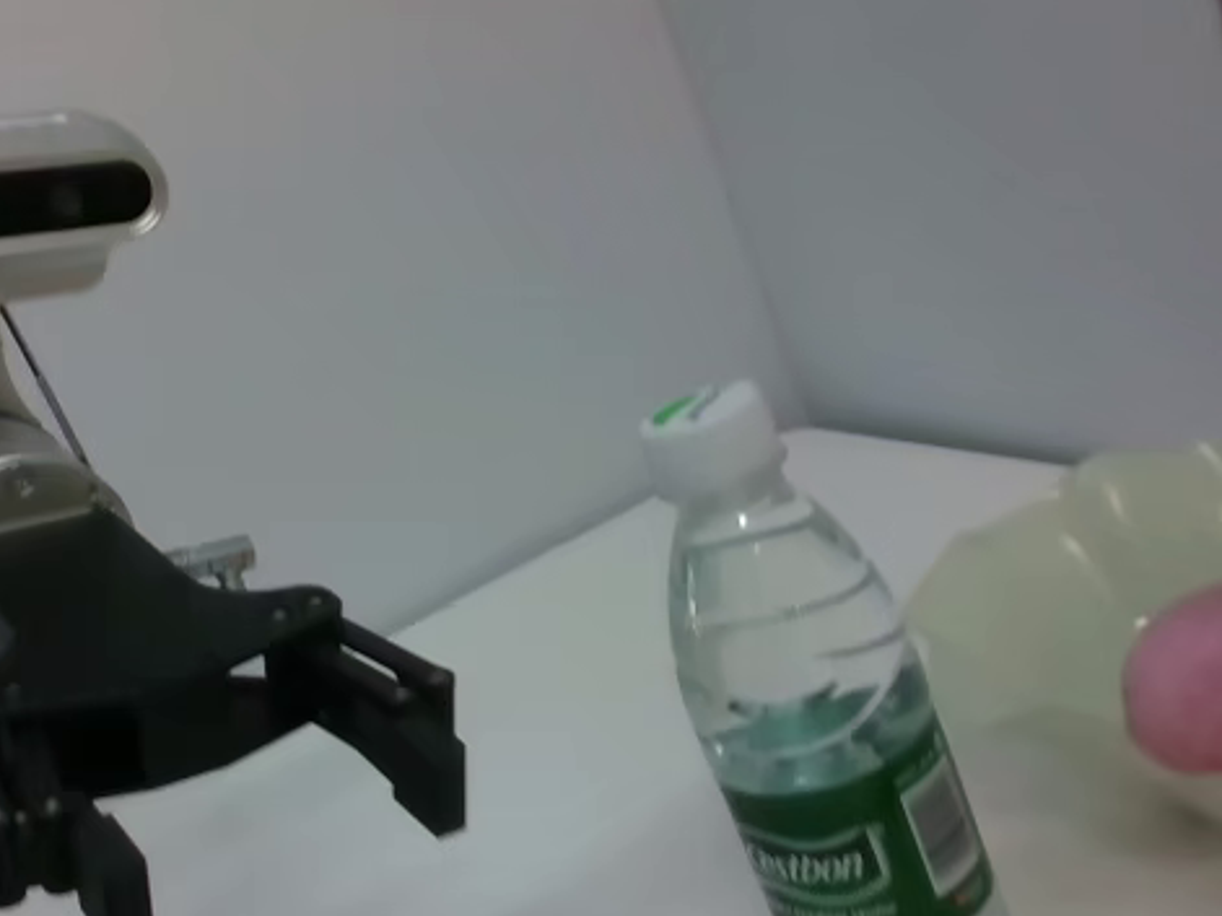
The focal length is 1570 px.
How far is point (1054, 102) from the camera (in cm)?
61.5
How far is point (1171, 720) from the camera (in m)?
0.424
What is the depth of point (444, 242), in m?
0.853
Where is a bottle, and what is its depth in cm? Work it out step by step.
Position in the image: (800, 678)
Edges: (706, 757), (923, 669)
Size in the image = sqrt((923 - 706)^2 + (757 - 669)^2) = 234 px
True size ≈ 5.8 cm
Distance from the camera = focal length * true size / size in the image = 1570 * 5.8 / 234 = 38.9 cm
